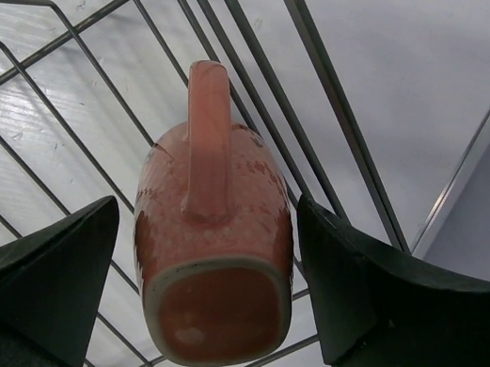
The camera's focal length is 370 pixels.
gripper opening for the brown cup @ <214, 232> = 5.3 cm
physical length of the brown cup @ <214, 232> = 9.7 cm
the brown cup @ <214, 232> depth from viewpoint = 10.5 cm
